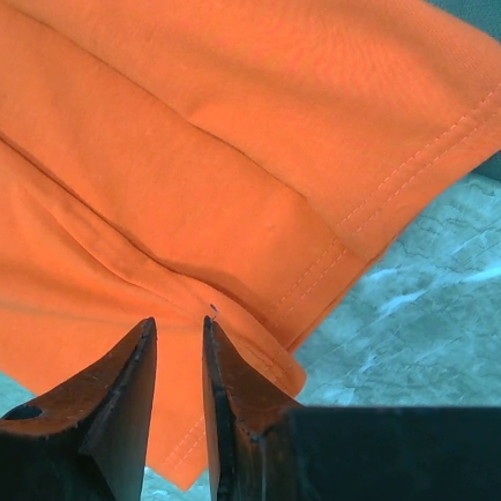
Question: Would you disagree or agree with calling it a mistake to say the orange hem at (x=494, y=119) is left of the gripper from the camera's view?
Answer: agree

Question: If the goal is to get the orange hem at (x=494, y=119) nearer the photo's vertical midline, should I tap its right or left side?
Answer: right

